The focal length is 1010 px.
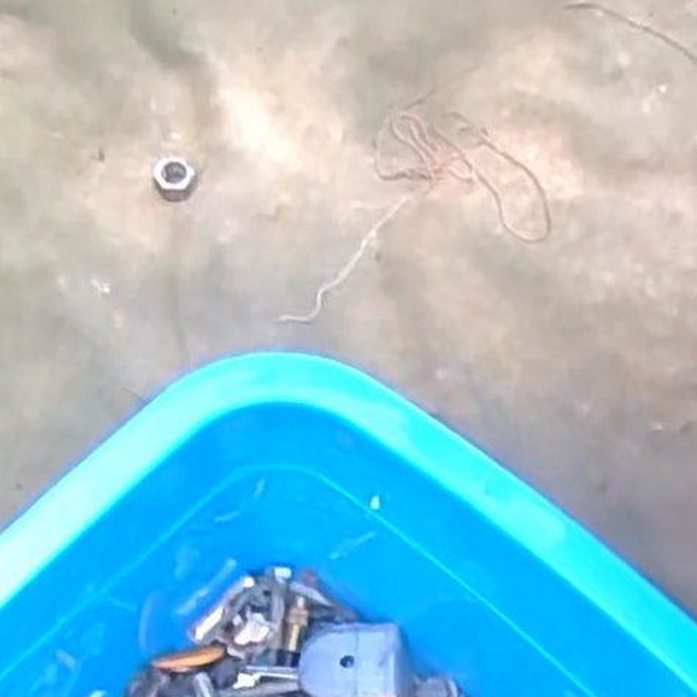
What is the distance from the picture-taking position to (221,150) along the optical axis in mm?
565

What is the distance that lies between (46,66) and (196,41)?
87mm

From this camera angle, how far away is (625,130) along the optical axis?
1.954 ft

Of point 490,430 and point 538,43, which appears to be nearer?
point 490,430

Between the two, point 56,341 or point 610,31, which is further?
point 610,31

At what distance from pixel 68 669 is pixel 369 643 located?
141mm

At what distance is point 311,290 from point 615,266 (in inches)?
6.61

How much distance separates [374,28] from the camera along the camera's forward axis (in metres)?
0.60

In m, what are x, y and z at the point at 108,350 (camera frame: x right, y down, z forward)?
(-0.127, 0.001, 0.529)

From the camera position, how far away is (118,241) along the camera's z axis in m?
0.55

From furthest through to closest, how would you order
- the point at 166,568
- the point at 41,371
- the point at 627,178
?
the point at 627,178, the point at 41,371, the point at 166,568

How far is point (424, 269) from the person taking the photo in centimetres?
55.9

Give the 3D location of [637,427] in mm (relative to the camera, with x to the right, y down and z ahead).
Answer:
(151, 41, 531)

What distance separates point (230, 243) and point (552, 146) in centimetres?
19.7

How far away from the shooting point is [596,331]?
548mm

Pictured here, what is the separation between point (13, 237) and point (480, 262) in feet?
0.83

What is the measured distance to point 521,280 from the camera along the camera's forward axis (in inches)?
21.92

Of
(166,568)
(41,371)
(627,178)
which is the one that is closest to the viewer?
(166,568)

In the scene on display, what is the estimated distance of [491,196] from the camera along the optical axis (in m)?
0.58

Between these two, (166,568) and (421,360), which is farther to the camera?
(421,360)

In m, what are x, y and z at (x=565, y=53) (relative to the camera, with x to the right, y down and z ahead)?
(0.128, -0.174, 0.612)

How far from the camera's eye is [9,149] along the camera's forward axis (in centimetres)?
56.6

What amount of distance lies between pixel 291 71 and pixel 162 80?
0.07 m
